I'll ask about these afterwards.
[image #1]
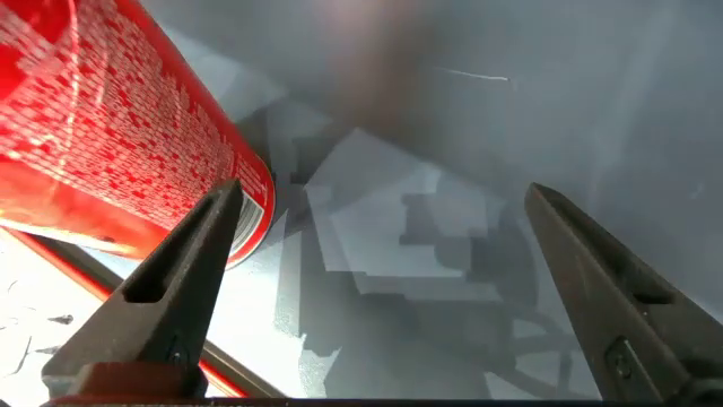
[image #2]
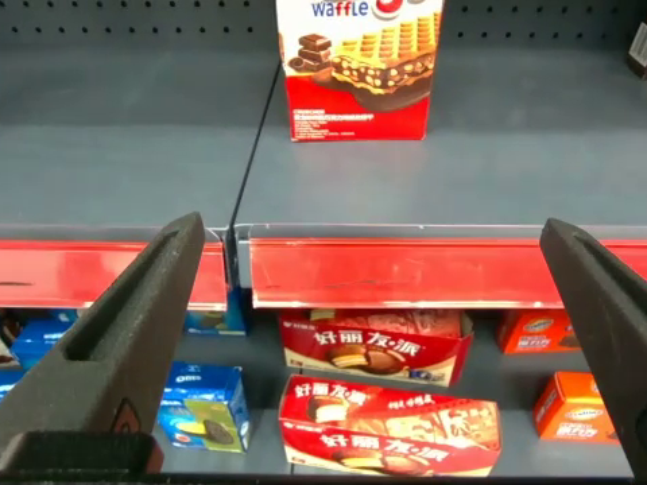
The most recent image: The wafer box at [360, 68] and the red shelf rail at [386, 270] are 0.141 m apart.
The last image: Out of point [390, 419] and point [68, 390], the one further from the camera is point [390, 419].
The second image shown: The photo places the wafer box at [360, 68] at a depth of 0.297 m.
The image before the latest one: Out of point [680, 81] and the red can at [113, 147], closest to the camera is the red can at [113, 147].
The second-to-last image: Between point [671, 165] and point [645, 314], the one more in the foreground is point [645, 314].
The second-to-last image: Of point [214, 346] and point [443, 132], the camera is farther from point [443, 132].
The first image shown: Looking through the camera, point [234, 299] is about 0.170 m away.
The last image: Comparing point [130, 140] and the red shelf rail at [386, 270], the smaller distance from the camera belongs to the red shelf rail at [386, 270].
